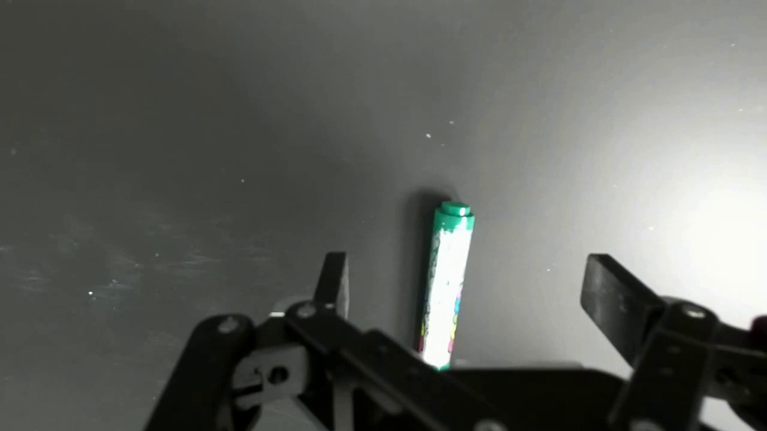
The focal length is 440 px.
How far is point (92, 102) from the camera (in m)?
0.21
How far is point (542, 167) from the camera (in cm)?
22.8
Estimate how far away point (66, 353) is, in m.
0.24
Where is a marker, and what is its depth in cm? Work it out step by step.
Location: (446, 284)
Endpoints: (425, 280), (463, 287)
Span in pixels = √((463 - 425)² + (287 - 280)²) = 39 px
Physical span ≈ 1.9 cm
Depth = focal length × physical span / span in pixels = 440 × 1.9 / 39 = 21.4 cm
